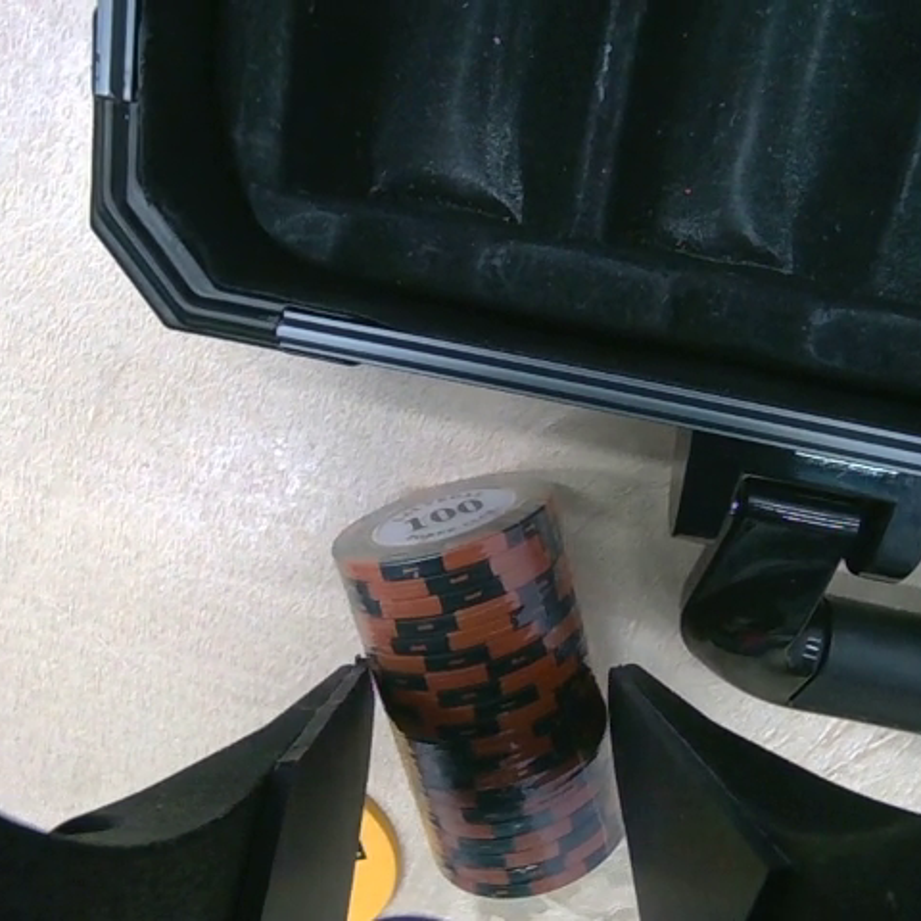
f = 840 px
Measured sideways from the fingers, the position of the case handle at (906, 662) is 7.2 cm to the right.
